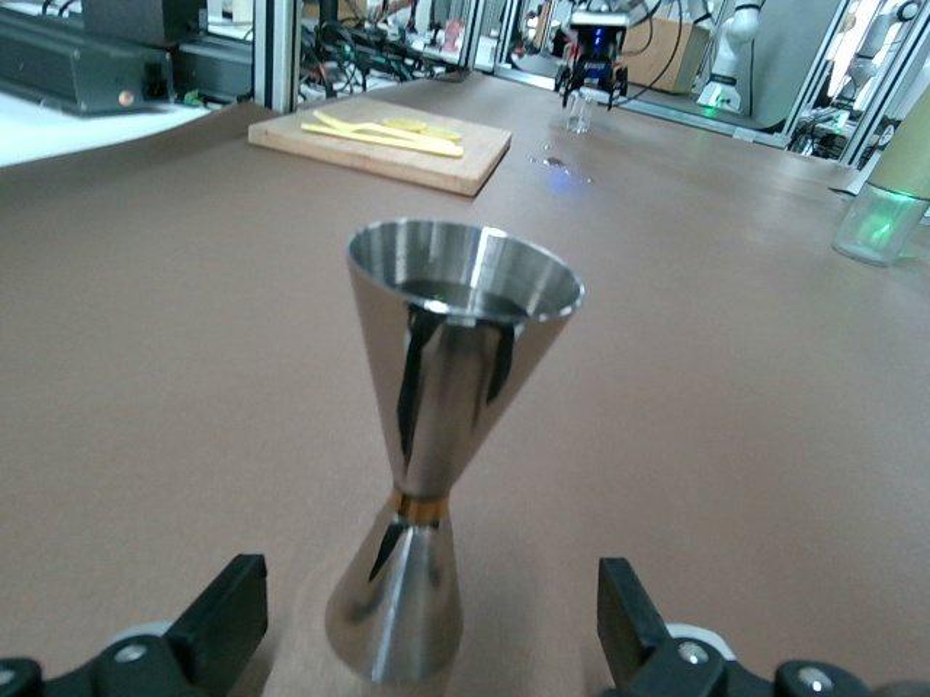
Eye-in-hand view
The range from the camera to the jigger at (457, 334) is 9.3 centimetres.
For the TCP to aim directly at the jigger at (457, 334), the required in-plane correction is 0.8 centimetres to the right and 7.2 centimetres up.
